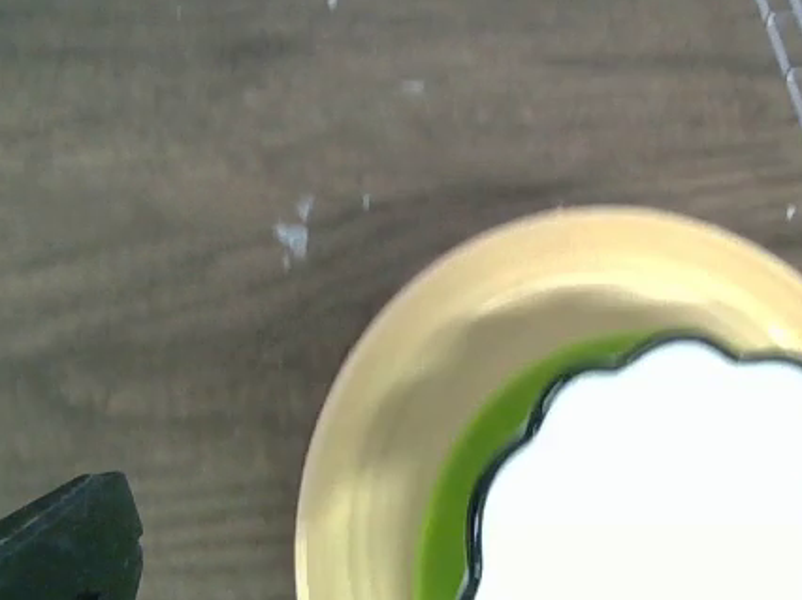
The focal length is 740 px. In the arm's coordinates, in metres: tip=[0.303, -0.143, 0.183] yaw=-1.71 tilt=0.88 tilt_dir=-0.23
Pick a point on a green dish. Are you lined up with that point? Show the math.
Green dish: at (435, 582)
Where the gripper would land if lowered straight down: (430, 557)
Error right in the image ≈ 0.002 m
Error up in the image ≈ -0.006 m
Image right, in the arm's axes = (cos(yaw), sin(yaw)) = (cos(-1.71), sin(-1.71)) = (-0.139, -0.990)
Image up, in the arm's axes = (-sin(yaw), cos(yaw)) = (0.990, -0.139)
Move = error right * image right + error up * image up = 0.002 * (-0.139, -0.990) + (-0.006) * (0.990, -0.139) = (-0.006, -0.001) m
New position = tip + move = (0.303, -0.143) + (-0.006, -0.001) = (0.297, -0.144) m
Distance to move = sqrt((-0.006)^2 + (-0.001)^2) = 0.006 m
Lined up (within 0.02 m)? 0.006 < 0.02, so yes
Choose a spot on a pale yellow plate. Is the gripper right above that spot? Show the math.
Pale yellow plate: at (545, 284)
Where the gripper would land if lowered straight down: (430, 557)
Error right in the image ≈ 0.037 m
Error up in the image ≈ 0.084 m
Image right, in the arm's axes = (cos(yaw), sin(yaw)) = (cos(-1.71), sin(-1.71)) = (-0.139, -0.990)
Image up, in the arm's axes = (-sin(yaw), cos(yaw)) = (0.990, -0.139)
Move = error right * image right + error up * image up = 0.037 * (-0.139, -0.990) + 0.084 * (0.990, -0.139) = (0.078, -0.048) m
New position = tip + move = (0.303, -0.143) + (0.078, -0.048) = (0.381, -0.191) m
Distance to move = sqrt(0.078^2 + (-0.048)^2) = 0.092 m
Lined up (within 0.02 m)? 0.092 >= 0.02, so no
